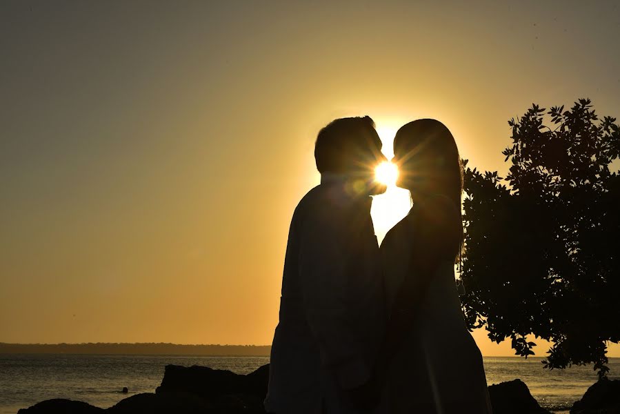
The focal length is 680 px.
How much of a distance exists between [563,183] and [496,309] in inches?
174

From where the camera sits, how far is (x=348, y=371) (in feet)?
11.9

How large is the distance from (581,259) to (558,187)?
245 cm

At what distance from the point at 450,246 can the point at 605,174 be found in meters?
18.2

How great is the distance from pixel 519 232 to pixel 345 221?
1678cm

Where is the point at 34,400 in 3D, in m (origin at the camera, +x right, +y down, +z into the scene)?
(-24.50, 17.22, 60.38)

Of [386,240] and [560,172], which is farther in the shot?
[560,172]

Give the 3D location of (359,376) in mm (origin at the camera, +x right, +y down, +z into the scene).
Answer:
(265, 905, 3625)

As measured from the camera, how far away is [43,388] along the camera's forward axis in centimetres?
7719

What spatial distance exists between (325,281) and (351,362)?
452 mm

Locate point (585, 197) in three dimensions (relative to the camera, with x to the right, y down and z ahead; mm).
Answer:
(8071, -273, 19891)

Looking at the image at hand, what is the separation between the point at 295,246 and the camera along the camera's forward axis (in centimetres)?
398

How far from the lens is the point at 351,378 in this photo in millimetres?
3617

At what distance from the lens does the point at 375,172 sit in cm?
405

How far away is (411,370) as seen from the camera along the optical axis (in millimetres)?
3871

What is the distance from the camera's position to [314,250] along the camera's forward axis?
12.2 ft

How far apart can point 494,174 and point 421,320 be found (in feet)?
58.5

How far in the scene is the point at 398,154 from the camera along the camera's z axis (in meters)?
4.36

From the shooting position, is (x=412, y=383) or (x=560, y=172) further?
(x=560, y=172)

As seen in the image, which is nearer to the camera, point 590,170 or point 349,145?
point 349,145

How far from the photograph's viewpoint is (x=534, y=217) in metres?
19.9
